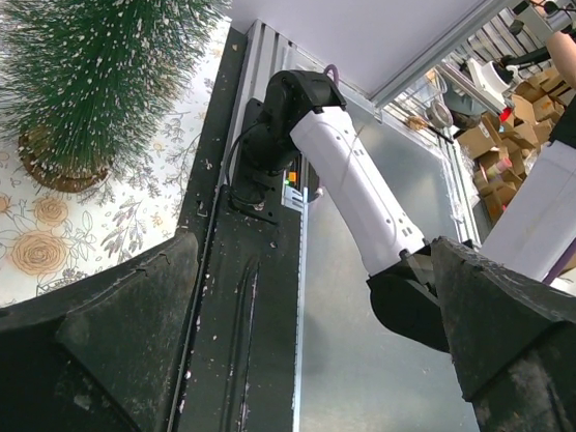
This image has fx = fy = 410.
Measured left/right from the fingertips, the tree sits 4.0 inches left.
Measured along the approach axis, the fingertips are short of the tree by 4.0 inches.
